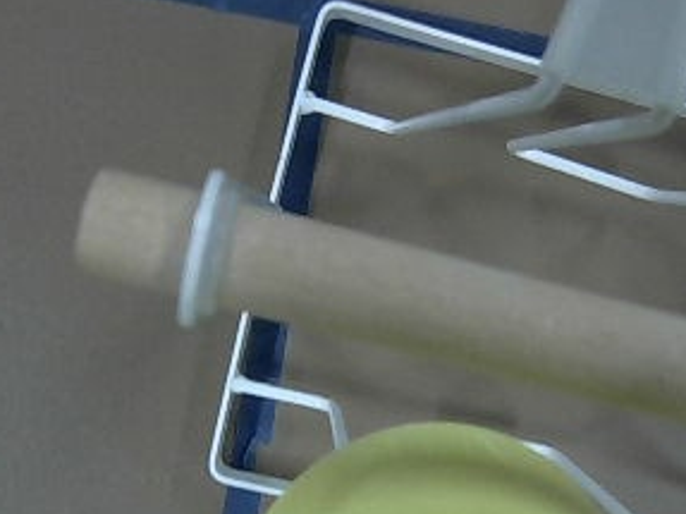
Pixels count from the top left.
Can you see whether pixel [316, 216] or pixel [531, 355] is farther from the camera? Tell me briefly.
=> It would be pixel [316, 216].
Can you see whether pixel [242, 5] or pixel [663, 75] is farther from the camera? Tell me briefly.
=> It would be pixel [242, 5].
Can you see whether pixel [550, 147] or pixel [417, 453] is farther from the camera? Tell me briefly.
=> It would be pixel [550, 147].
